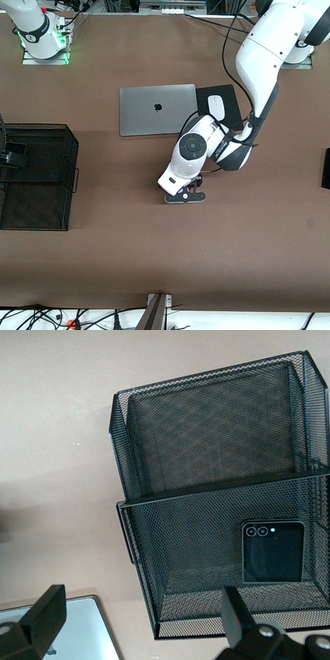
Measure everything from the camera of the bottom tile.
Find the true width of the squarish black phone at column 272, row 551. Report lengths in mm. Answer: 71
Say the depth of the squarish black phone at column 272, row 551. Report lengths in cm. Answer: 31.9
